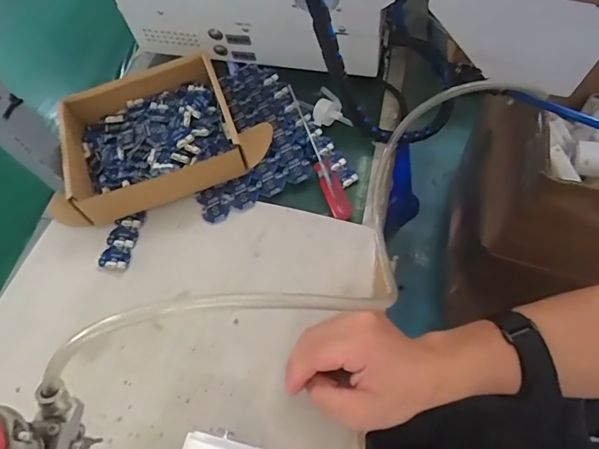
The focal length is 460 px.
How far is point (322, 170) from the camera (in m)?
0.477
